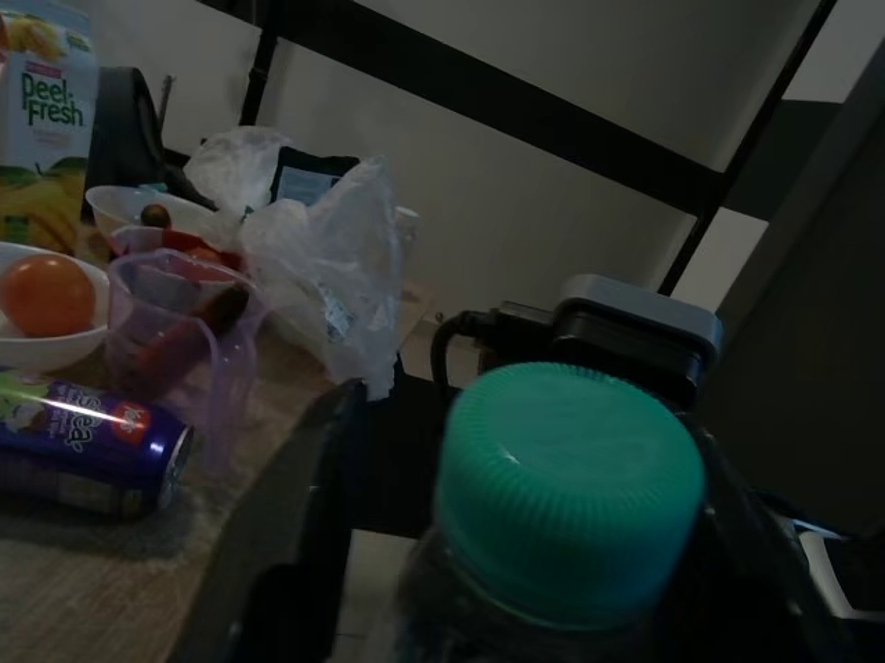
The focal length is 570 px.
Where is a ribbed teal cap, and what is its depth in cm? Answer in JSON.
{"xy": [570, 489], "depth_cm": 6.3}
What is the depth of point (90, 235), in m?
0.670
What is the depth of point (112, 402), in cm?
32.4
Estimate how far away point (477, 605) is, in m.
0.075
